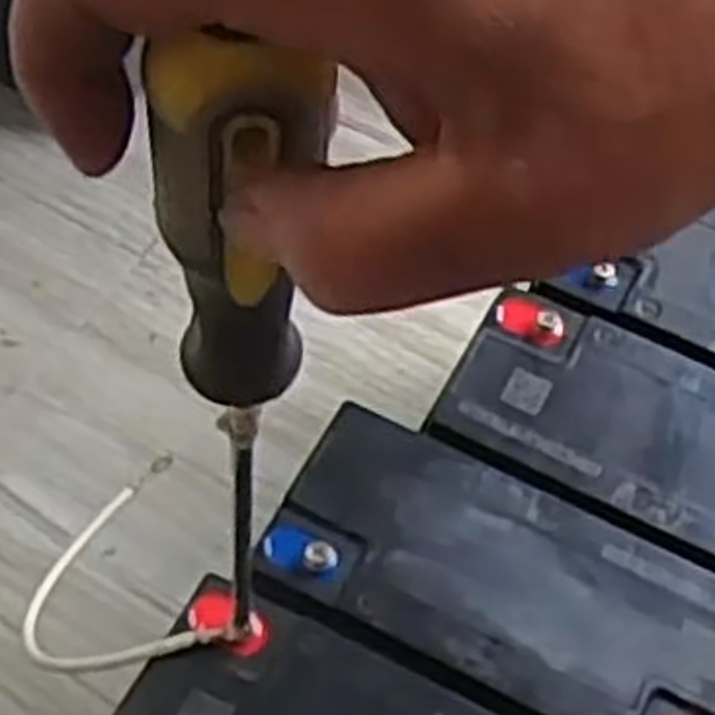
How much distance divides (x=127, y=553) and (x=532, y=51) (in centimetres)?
48.0

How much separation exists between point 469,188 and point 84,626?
1.521ft

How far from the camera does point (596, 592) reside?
437 millimetres

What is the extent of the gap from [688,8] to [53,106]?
104 millimetres

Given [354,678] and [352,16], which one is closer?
[352,16]

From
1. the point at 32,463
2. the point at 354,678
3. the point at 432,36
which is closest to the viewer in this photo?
the point at 432,36

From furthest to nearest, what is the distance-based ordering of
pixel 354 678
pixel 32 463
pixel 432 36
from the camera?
pixel 32 463 > pixel 354 678 > pixel 432 36

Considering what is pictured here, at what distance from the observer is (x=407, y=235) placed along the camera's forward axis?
193 millimetres

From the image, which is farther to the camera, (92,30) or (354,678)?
(354,678)

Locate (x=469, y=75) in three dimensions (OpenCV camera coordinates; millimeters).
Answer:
(17, -42, 187)

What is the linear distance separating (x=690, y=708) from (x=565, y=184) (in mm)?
281

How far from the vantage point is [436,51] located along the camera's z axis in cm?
18.7

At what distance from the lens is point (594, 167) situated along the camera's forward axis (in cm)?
18.6

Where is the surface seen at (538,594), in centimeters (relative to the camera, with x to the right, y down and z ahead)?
(6.1, 7.9, 43.6)

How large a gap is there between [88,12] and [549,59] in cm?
7.2

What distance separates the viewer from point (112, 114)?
0.217 meters

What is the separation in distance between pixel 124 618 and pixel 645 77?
480 mm

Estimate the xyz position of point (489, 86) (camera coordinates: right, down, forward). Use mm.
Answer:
(19, -40, 187)

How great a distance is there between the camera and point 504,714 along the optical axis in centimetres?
41.8

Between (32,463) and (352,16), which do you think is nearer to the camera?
(352,16)

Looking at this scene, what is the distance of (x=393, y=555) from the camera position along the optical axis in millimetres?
443

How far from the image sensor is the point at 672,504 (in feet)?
1.493

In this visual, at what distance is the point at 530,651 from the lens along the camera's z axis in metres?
0.426
